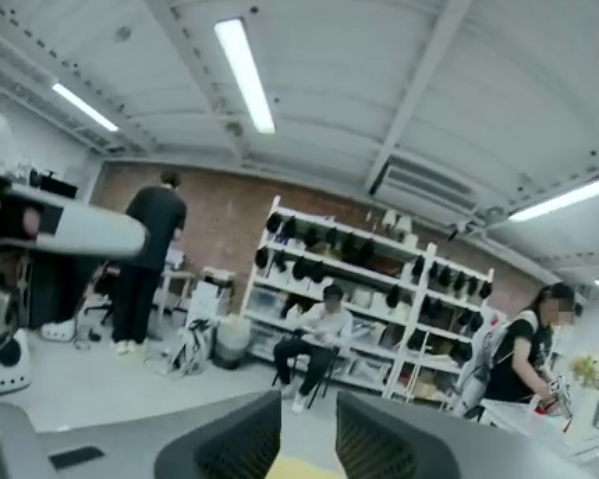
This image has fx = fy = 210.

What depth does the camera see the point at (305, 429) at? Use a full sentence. In this image, the depth of the point at (305, 429) is roughly 1.24 metres.
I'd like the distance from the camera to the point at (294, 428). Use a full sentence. Seen from the camera, the point at (294, 428) lies at a depth of 1.23 metres.
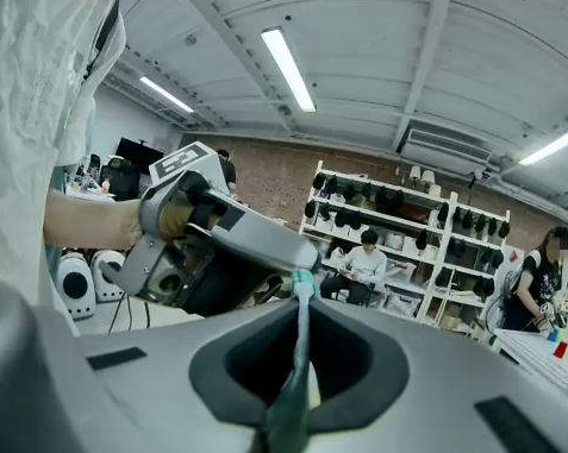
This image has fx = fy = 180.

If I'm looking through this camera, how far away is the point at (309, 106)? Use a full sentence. The distance from the camera to the point at (309, 106) is 1.98 metres.
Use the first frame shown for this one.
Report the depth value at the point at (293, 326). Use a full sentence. From the lens, the point at (293, 326) is about 2.25 metres away.
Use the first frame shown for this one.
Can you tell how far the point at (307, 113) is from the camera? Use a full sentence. The estimated depth of the point at (307, 113) from the camera is 2.35 metres.
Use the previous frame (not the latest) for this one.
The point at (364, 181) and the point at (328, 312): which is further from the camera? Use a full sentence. Of the point at (364, 181) and the point at (328, 312), the more distant from the viewpoint is the point at (364, 181).
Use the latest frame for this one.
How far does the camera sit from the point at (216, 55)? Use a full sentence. The estimated depth of the point at (216, 55) from the camera is 1.79 metres.
